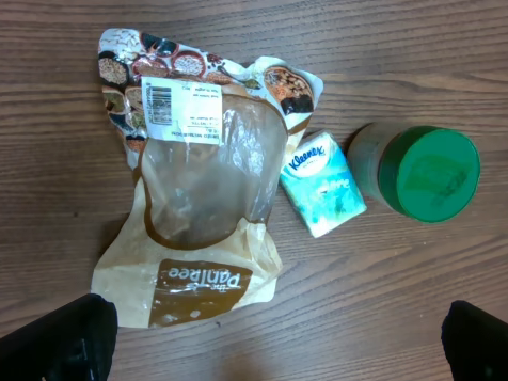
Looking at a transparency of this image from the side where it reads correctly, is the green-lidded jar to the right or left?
right
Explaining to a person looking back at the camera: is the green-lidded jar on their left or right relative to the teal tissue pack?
left
